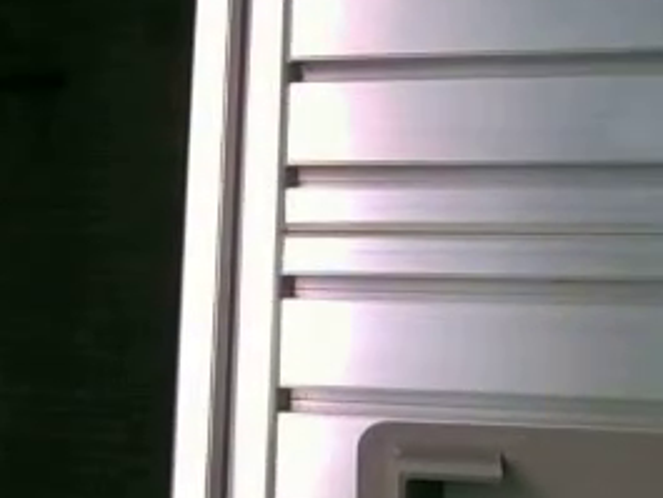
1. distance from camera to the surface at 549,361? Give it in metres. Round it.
It's 0.33 metres away.
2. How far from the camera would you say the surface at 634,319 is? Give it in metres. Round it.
Somewhere near 0.33 metres.
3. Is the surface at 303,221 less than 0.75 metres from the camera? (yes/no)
yes
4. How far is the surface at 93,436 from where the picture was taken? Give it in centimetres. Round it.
About 108 centimetres from the camera.
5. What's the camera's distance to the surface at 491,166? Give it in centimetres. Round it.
Estimated at 34 centimetres.
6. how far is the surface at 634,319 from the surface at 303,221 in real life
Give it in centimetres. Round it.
Approximately 11 centimetres.
